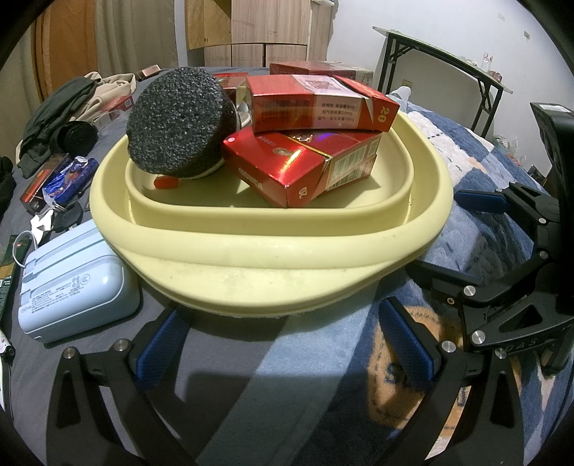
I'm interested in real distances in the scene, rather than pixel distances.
How much distance lies between the point at (311,328) and the point at (139,117), point to point?
5.7 inches
Is the black round sponge @ (172,122) more remote from the camera than the pale yellow basin @ (251,258)? Answer yes or no.
Yes
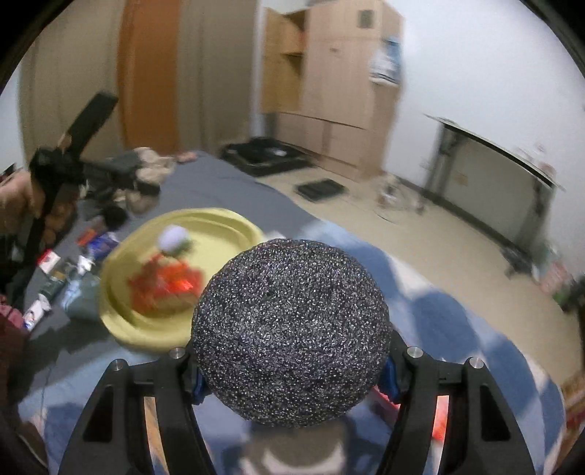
How much distance lies between the point at (276,118) and the big black speckled foam ball @ (291,333), point to point?
100.7 inches
Is the white ball @ (174,236) more remote from the camera than the wardrobe @ (329,84)? Answer yes or no.
No
